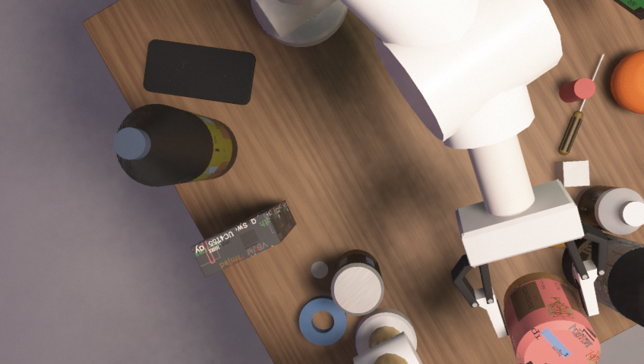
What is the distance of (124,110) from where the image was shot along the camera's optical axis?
173.8cm

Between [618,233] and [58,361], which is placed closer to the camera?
[618,233]

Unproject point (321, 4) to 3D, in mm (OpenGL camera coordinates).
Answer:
(0, 218, -758)

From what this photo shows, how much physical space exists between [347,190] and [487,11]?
0.452 metres

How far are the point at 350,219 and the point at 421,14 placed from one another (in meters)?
0.471

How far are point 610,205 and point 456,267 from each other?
0.293 meters

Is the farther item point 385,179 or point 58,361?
point 58,361

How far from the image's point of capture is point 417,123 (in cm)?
87.1

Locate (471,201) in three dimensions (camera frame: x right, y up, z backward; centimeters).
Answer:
(21.0, -2.7, -87.2)

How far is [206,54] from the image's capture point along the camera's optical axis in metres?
0.873

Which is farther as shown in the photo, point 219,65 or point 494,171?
point 219,65

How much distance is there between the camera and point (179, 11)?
2.891ft

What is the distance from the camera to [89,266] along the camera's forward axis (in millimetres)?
1759

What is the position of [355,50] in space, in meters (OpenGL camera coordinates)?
(0.047, 0.186, -0.871)

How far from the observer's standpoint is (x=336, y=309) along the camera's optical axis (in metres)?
0.867

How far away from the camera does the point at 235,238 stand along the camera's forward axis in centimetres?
68.9

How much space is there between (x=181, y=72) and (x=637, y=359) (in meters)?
1.490

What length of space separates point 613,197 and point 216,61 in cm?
55.5

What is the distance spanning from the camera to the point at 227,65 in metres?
0.872

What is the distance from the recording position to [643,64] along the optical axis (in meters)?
0.784

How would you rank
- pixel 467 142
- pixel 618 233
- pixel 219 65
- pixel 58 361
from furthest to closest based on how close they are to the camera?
pixel 58 361
pixel 219 65
pixel 618 233
pixel 467 142

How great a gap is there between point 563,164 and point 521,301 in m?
0.299

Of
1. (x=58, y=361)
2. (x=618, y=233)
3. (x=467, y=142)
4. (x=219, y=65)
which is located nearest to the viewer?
(x=467, y=142)
